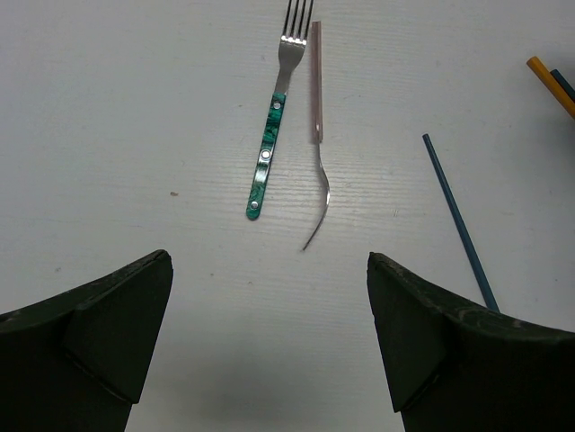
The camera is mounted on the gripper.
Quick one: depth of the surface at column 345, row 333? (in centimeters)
approximately 30.2 cm
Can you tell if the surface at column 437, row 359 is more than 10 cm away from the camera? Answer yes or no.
no
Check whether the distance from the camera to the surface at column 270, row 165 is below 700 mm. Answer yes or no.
yes
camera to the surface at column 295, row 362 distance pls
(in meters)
approximately 0.299 m
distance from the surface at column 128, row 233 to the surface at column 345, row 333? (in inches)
approximately 8.2 in
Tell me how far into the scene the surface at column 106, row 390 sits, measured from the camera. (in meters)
approximately 0.096 m
